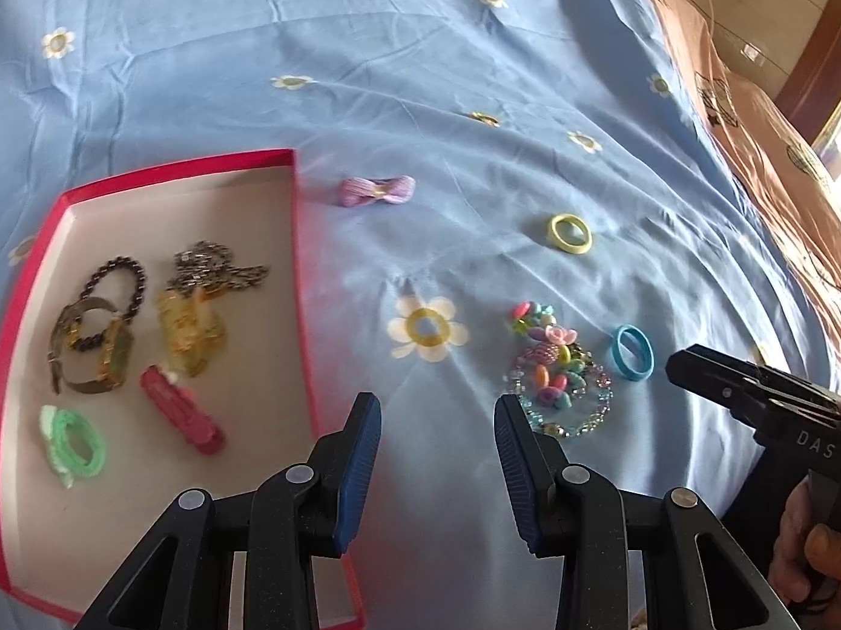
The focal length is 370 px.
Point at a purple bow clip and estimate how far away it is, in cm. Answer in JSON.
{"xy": [358, 191], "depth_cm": 23.1}
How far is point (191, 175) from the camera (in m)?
0.220
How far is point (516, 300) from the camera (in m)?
0.230
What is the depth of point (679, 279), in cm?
28.1
